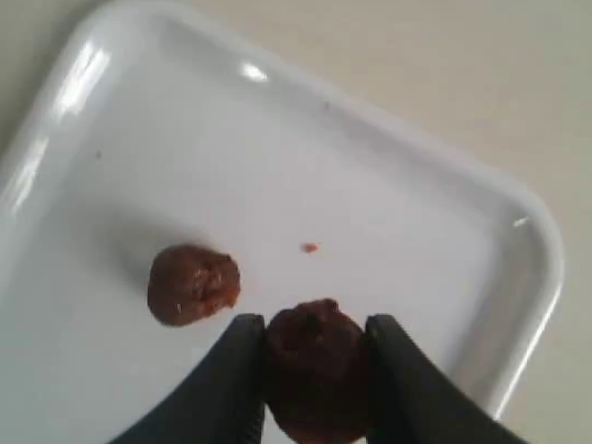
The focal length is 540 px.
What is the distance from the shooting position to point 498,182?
18.6cm

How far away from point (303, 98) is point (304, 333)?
11.2 centimetres

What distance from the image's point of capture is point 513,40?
7.62 inches

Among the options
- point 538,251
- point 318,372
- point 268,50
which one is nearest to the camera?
point 318,372

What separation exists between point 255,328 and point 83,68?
142 mm

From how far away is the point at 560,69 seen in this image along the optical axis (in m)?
0.19

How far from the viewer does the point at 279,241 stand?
20.0 cm

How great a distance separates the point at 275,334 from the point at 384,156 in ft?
0.34

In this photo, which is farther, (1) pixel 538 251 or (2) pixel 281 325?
(1) pixel 538 251

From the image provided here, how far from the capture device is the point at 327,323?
10.6 cm

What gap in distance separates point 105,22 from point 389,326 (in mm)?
161

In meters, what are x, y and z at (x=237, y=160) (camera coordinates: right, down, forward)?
(-0.022, -0.023, 0.203)

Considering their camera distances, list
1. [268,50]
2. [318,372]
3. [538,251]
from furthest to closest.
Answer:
1. [268,50]
2. [538,251]
3. [318,372]

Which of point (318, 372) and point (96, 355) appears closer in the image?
point (318, 372)

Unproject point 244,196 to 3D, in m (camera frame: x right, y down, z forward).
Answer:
(-0.019, -0.009, 0.202)

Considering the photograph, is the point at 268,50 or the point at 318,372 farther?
the point at 268,50

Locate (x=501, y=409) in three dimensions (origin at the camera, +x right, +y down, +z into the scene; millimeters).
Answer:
(69, 63, 186)

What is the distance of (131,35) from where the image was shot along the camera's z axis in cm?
20.3

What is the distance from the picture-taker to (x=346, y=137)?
196mm

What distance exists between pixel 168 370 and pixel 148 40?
12.3 cm

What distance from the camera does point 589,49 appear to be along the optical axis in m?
0.19

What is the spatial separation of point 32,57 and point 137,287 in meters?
0.10

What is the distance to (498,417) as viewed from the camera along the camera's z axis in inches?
7.35
